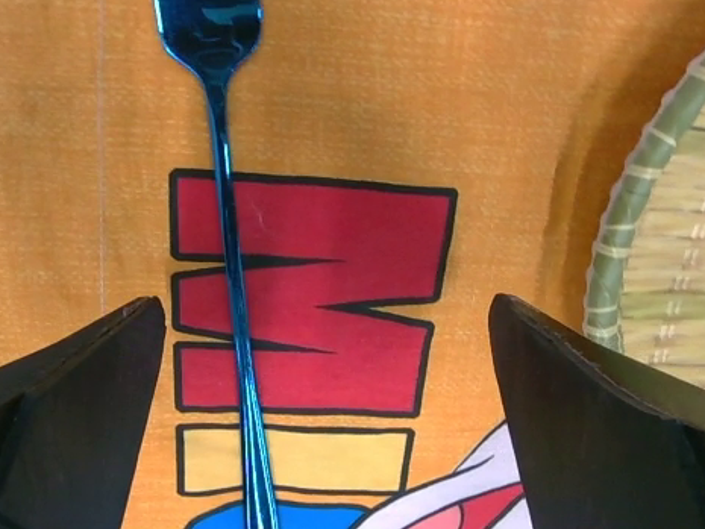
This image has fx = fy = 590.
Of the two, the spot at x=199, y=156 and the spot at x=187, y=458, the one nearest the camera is the spot at x=199, y=156.
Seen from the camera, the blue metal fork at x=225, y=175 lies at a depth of 148 millimeters.
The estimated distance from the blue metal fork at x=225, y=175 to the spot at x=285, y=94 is 25 millimeters.
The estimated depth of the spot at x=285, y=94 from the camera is 142 millimeters.
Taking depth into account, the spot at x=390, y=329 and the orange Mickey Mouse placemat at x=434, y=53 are 77 millimeters apart.
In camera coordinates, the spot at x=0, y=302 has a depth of 154 millimeters.
